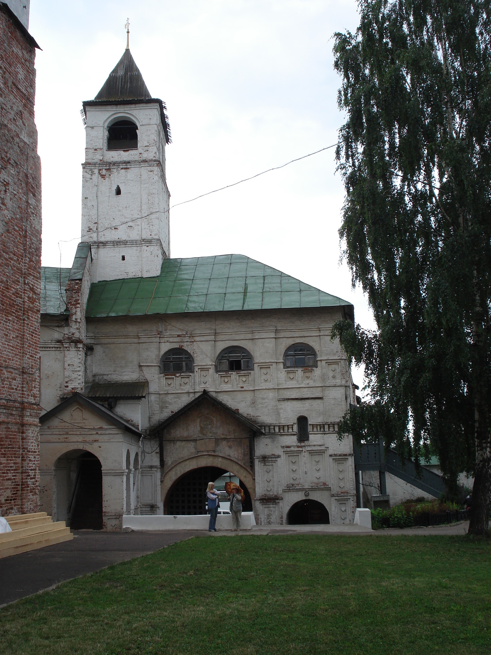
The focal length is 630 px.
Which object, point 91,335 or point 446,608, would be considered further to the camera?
point 91,335

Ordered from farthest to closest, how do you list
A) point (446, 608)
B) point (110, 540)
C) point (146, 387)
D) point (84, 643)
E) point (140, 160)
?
point (140, 160) → point (146, 387) → point (110, 540) → point (446, 608) → point (84, 643)

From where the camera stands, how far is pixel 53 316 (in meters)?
22.3

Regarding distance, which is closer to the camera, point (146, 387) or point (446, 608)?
point (446, 608)

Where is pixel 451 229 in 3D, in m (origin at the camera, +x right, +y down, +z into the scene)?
(4.73, -2.24, 14.40)

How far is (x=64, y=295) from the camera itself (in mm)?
23172

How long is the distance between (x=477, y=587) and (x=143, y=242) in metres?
20.9

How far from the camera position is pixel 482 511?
45.2ft

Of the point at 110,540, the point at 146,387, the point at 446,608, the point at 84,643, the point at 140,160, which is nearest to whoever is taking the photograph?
the point at 84,643

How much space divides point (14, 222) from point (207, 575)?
8874mm

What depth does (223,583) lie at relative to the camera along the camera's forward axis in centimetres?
843

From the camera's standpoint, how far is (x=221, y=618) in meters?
6.62

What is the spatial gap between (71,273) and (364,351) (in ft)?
40.7

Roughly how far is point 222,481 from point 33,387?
35429 mm

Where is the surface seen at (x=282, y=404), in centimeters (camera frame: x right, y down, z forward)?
(131, 276, 2248)

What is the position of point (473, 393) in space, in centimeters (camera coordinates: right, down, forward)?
(505, 146, 1389)

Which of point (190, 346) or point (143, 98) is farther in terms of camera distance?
point (143, 98)

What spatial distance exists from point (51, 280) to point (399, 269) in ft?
49.3

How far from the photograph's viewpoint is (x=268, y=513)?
21.5m

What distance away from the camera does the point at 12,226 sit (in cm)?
1374

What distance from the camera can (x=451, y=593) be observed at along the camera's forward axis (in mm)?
7656

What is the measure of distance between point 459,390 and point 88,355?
46.6ft

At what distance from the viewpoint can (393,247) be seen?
1456cm
